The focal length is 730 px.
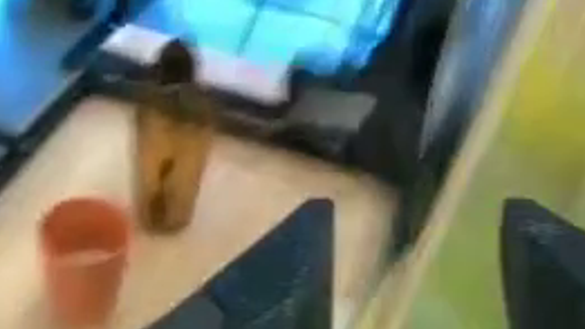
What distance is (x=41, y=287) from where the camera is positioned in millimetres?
713

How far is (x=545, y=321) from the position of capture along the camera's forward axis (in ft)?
0.284

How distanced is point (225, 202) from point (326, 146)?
16.2 cm

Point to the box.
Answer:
[565,72]

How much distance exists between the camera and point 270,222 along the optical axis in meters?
0.826

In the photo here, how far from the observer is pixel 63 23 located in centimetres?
253.0

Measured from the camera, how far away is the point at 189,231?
0.797 metres

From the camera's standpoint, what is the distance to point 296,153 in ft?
3.031

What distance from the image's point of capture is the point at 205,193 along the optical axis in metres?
0.842

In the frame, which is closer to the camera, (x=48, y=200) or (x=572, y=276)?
(x=572, y=276)

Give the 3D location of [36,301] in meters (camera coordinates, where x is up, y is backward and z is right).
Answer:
(-0.124, -0.699, -0.233)

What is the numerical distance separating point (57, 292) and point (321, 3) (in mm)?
2363

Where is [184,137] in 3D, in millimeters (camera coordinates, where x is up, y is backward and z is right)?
(27, -699, -100)

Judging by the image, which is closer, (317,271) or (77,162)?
(317,271)

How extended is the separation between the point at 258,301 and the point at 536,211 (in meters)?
0.045

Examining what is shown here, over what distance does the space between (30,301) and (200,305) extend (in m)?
0.674

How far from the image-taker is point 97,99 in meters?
0.935
